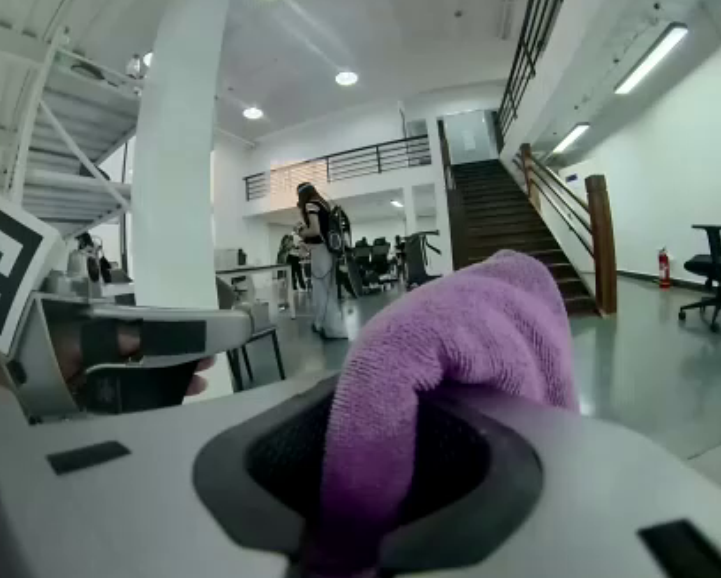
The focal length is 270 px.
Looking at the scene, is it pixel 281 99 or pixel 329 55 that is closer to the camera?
pixel 329 55

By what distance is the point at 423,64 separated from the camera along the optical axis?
4.965 meters

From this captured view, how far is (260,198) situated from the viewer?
761.6cm

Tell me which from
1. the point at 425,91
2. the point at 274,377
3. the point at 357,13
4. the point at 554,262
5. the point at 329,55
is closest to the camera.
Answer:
the point at 274,377

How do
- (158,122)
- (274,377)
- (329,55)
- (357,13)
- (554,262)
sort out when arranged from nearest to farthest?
(158,122), (274,377), (554,262), (357,13), (329,55)

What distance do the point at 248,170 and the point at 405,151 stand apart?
5147 millimetres

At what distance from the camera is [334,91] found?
227.18 inches

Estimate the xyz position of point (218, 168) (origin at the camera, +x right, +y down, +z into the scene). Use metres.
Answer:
(-4.258, -3.378, 6.852)

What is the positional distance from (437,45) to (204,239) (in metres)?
6.696

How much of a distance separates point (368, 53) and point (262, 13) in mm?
2503

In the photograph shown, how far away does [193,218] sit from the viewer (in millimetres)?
934

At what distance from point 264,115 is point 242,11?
337.7 cm

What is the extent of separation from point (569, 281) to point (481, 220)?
167.3cm

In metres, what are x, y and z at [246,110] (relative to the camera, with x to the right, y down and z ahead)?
(-3.264, -4.786, 6.055)

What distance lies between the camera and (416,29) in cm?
392.5

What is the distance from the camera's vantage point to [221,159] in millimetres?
6897

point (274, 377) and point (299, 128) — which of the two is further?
point (299, 128)

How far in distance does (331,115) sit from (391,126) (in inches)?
74.89

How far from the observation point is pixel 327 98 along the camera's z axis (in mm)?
6031

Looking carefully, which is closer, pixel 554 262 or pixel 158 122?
pixel 158 122

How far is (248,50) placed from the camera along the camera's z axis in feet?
13.705

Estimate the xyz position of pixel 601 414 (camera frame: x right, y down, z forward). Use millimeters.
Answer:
(1015, 595, 879)

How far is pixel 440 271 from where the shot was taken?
4.579m
